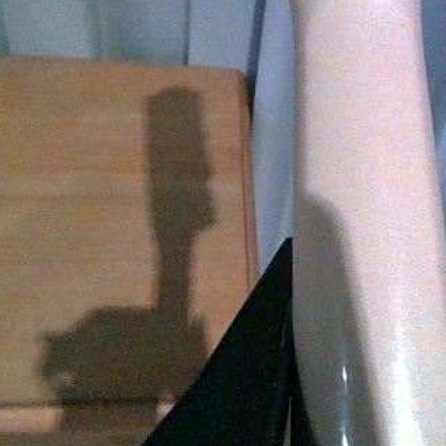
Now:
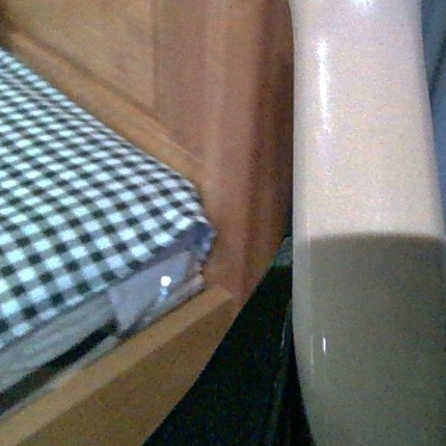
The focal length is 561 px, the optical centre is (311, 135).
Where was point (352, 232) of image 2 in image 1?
moved
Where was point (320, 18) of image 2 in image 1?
moved
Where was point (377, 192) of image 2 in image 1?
moved
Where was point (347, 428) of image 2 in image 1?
moved
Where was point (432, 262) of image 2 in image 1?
on the gripper
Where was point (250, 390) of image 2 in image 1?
on the gripper
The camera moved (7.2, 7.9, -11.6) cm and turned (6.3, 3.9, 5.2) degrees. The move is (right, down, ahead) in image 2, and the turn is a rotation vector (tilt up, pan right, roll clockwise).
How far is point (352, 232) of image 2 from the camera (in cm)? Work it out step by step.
Same point in image 1: it moved, so can't triangulate
Depth ≈ 7.6 cm
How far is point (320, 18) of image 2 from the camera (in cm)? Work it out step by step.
Same point in image 1: it moved, so can't triangulate
Depth ≈ 9.1 cm
